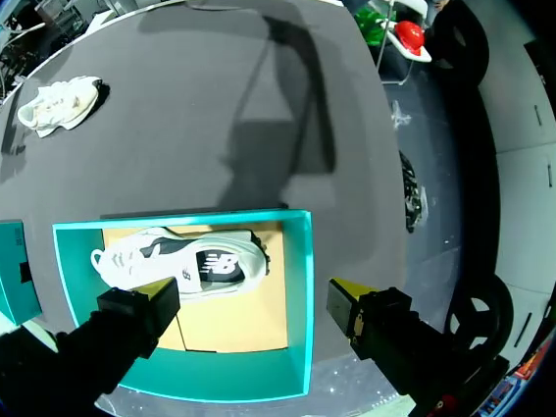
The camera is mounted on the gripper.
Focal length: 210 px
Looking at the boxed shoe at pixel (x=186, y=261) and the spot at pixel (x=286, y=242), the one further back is the spot at pixel (x=286, y=242).
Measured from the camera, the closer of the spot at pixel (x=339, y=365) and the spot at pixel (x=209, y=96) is the spot at pixel (x=209, y=96).
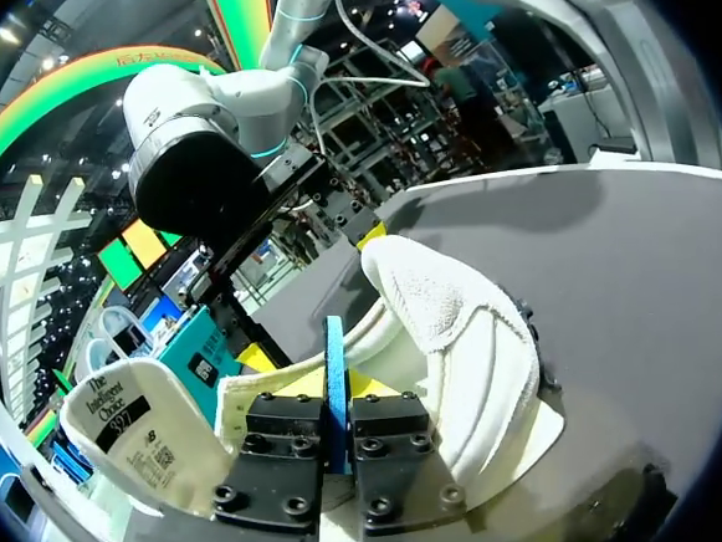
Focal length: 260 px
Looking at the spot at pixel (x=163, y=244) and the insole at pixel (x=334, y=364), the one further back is the spot at pixel (x=163, y=244).
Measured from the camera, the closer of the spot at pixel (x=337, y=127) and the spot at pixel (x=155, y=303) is the spot at pixel (x=337, y=127).
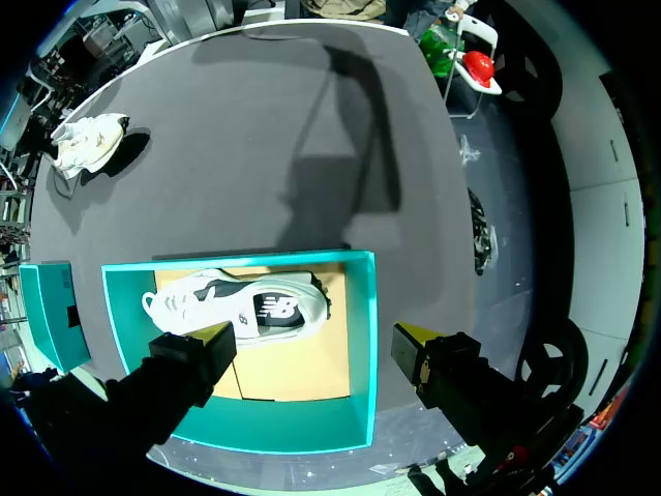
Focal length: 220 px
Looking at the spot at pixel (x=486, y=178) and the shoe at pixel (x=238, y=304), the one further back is the spot at pixel (x=486, y=178).
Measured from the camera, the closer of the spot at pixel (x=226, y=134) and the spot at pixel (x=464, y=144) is the spot at pixel (x=226, y=134).
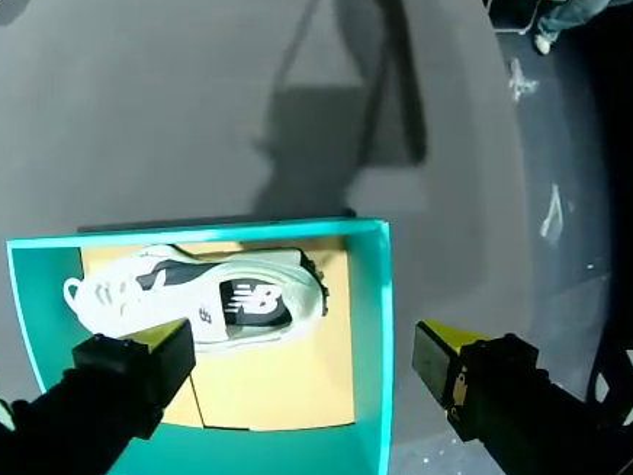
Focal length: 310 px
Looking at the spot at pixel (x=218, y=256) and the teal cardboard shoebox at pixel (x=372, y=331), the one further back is the spot at pixel (x=218, y=256).
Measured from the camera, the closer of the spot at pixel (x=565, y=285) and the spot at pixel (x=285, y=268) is the spot at pixel (x=285, y=268).
